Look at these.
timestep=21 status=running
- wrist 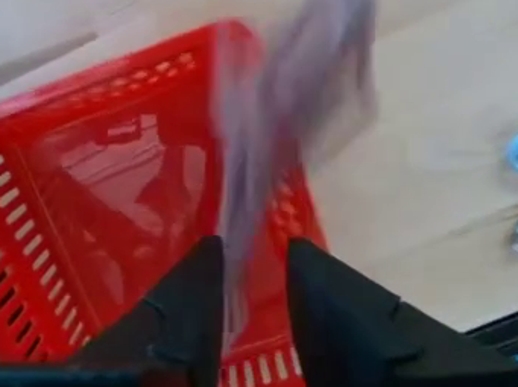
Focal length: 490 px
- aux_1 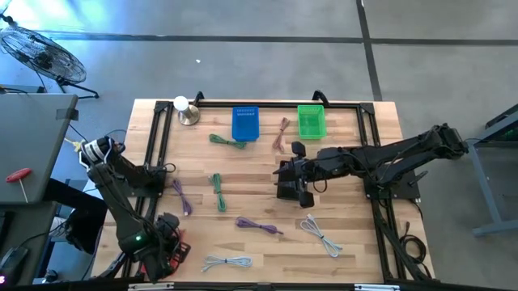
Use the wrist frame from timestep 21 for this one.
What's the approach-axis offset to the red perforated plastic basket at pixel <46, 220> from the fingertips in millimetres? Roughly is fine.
90 millimetres from the fingertips.

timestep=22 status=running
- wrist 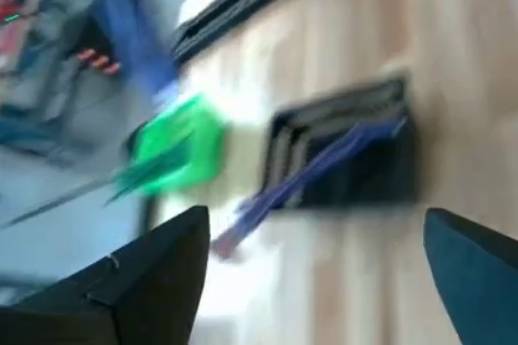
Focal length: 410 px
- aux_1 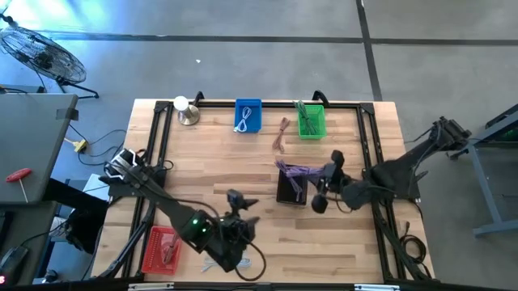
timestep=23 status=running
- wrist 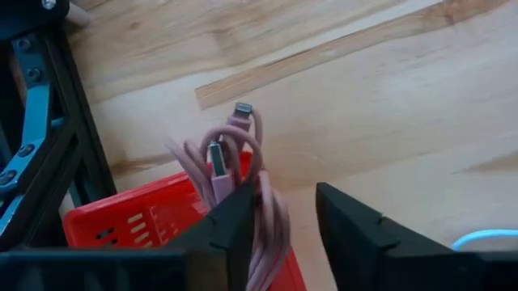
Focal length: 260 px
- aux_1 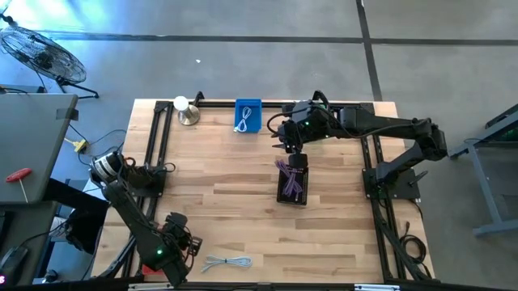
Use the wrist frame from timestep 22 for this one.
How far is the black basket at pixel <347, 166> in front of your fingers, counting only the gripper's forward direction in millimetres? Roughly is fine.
281 millimetres along the approach axis.

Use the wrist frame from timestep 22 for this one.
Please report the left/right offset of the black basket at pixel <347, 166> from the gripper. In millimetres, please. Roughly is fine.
Something like 55 millimetres to the right.

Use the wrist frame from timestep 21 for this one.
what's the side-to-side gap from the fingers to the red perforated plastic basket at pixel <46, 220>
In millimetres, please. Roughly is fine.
79 millimetres to the left.

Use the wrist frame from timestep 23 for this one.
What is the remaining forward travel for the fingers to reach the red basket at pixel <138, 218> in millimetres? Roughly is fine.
The red basket at pixel <138, 218> is 55 millimetres ahead.

